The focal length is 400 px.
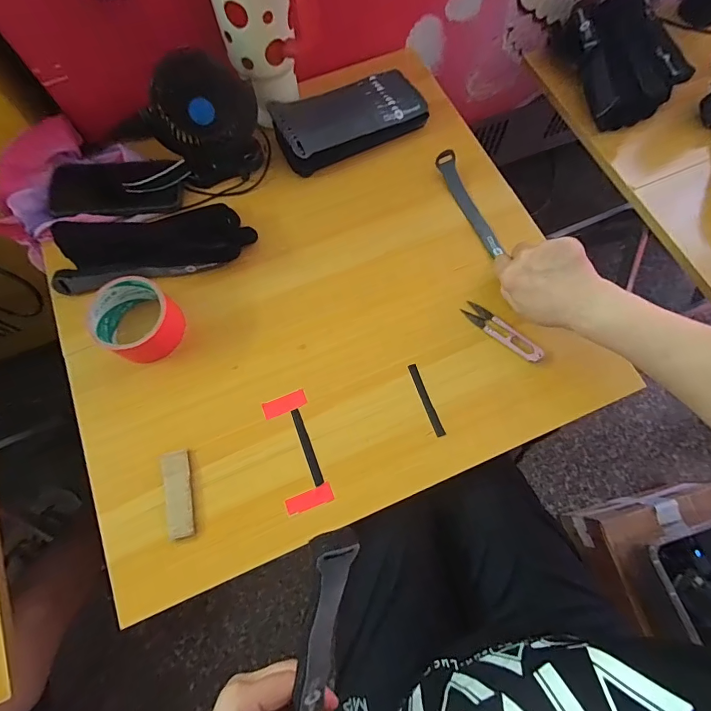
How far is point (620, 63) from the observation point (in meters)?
0.57

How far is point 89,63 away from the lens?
0.51m

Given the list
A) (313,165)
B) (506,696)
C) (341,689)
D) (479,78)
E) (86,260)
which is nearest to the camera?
(506,696)

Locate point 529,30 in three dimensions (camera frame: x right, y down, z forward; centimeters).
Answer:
(29.5, -55.2, 67.2)

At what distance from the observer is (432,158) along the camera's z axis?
0.53 metres

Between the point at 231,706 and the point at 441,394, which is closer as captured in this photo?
the point at 231,706

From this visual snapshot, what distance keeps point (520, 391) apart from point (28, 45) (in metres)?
0.69

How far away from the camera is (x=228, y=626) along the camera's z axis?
0.87 m

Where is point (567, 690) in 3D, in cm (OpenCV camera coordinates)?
(14.2, 22.4, 26.5)

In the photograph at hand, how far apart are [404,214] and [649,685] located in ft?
1.62

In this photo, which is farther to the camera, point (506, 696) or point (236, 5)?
point (236, 5)

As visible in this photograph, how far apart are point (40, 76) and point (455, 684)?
79.1 centimetres

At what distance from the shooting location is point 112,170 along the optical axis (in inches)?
24.29

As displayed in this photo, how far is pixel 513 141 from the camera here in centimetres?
112.9

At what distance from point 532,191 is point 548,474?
845mm

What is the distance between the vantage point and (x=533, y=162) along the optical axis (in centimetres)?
118.8

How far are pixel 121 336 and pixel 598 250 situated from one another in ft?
4.18

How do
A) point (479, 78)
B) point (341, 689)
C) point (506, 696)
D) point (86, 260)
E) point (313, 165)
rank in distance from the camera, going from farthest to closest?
point (479, 78), point (313, 165), point (86, 260), point (341, 689), point (506, 696)

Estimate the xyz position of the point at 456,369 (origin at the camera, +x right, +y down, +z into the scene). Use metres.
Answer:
(0.115, 0.015, 0.448)

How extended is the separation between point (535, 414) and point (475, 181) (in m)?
0.32

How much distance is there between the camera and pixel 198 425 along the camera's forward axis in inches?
17.26

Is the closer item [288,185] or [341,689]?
[341,689]

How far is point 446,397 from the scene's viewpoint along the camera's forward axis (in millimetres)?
442
